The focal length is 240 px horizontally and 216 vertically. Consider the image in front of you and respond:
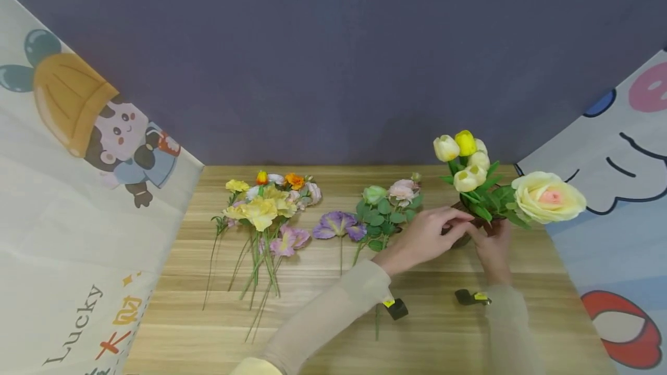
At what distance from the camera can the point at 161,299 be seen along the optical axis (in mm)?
581

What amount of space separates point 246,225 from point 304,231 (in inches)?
6.42

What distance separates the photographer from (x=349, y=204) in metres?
0.72

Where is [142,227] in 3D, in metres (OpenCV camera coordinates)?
(-0.443, 0.105, 0.572)

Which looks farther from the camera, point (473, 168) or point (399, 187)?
point (399, 187)

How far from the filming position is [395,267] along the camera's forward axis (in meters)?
0.38

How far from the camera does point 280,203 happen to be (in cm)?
62.2

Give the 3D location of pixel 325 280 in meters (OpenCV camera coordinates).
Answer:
(-0.014, 0.252, 0.595)

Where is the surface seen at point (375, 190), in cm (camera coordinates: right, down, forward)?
(12.2, 0.8, 66.4)

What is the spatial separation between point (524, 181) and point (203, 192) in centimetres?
77.5

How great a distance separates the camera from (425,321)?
54.2 cm

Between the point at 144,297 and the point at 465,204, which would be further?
the point at 144,297

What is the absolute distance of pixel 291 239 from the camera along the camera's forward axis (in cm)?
61.4

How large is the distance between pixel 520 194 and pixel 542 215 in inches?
1.52

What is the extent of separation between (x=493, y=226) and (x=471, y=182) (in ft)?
0.78

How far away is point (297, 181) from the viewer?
0.70 meters

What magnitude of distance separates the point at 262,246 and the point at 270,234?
3.9 cm

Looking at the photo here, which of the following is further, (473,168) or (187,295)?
(187,295)

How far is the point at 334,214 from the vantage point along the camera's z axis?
650mm

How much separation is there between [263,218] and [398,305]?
0.36 metres

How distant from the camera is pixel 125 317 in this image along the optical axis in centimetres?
52.7

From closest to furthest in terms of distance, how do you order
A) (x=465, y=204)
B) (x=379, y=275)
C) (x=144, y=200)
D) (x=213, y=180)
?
(x=379, y=275)
(x=465, y=204)
(x=144, y=200)
(x=213, y=180)

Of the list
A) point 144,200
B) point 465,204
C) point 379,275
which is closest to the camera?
point 379,275
